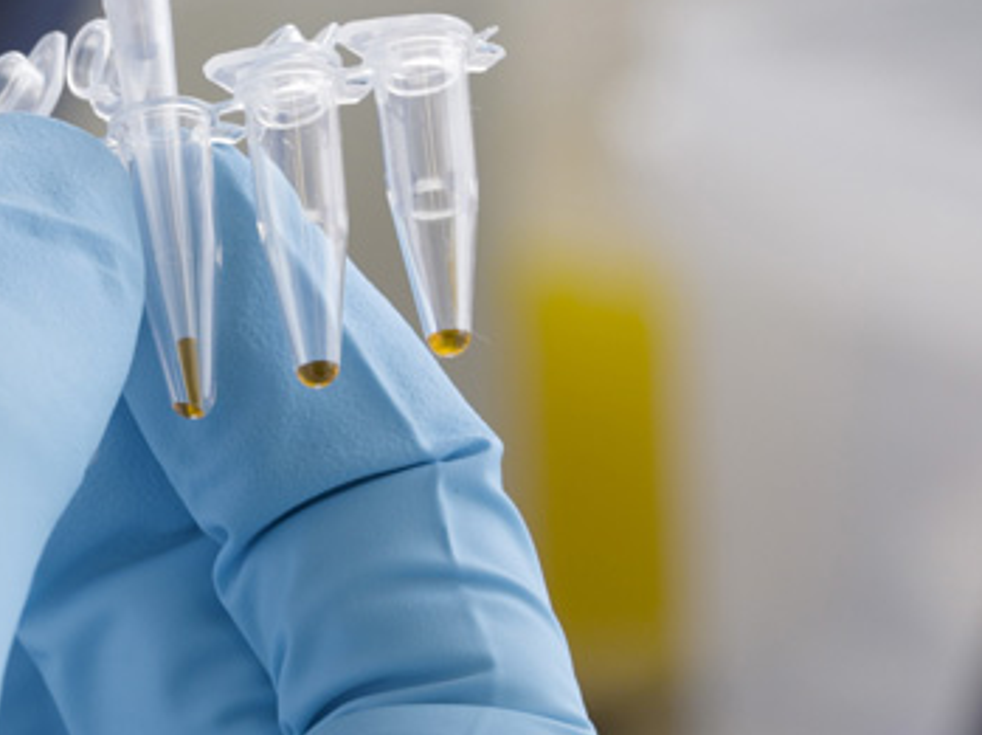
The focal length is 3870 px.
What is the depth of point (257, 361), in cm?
21.1
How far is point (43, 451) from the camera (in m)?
0.194
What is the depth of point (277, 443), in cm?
21.1
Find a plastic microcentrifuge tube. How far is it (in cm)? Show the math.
Pixel: (164, 212)
Endpoints: (105, 21), (212, 406)
Span in pixels = √((212 − 105)² + (406 − 21)²) = 400 px
Physical span ≈ 2.1 cm
Depth = focal length × physical span / span in pixels = 3870 × 2.1 / 400 = 20.3 cm
